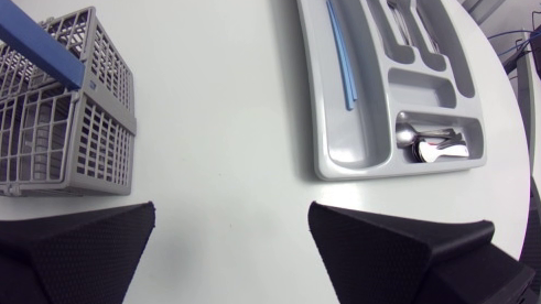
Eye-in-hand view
Tell me how far into the scene pixel (131, 258) sits, measured from the camera. Answer in cm. A rough figure will do.
Answer:
8
is the camera less than 50 cm away from pixel (344, 109)
Answer:
Yes
Depth-wise, pixel (214, 4) or pixel (195, 257): which comes first?
Answer:
pixel (195, 257)
Say the depth of pixel (414, 10). Answer in cm. A rough figure will do.
Answer:
32
Could you estimate how far pixel (68, 1) is from the camera (cm)? A rough figure will do.
Answer:
27
Where along the depth axis is pixel (75, 173), counting from the camera (cm)? A rough figure will do.
Answer:
12
I'd like to know the distance between pixel (68, 1) and pixel (75, 173). Answer in cm. A rough figure will do.
Answer:
38
